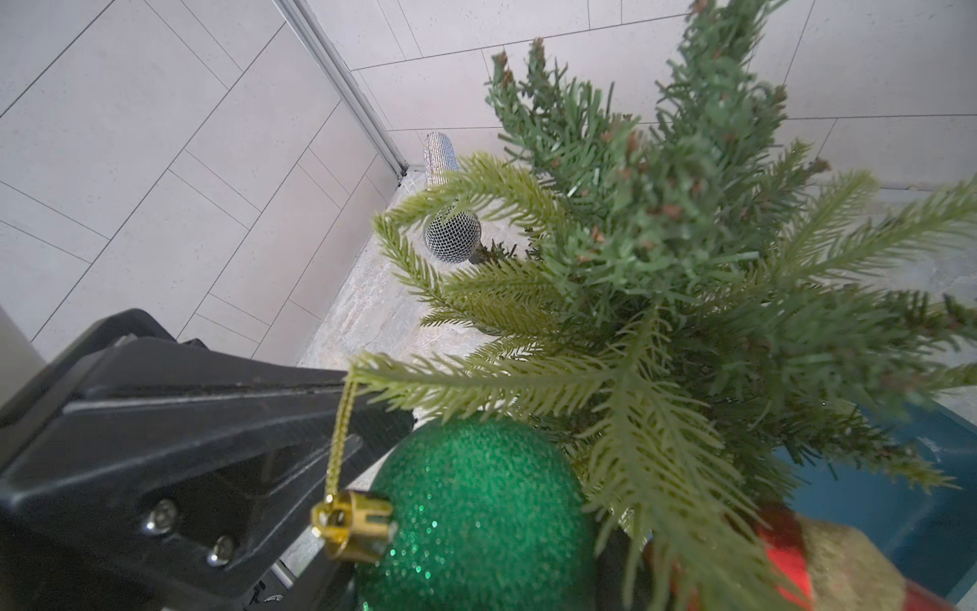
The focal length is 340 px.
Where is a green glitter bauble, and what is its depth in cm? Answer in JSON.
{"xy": [493, 542], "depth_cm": 6.6}
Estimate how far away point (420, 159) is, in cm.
76.2
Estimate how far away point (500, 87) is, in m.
0.120
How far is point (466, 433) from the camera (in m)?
0.079
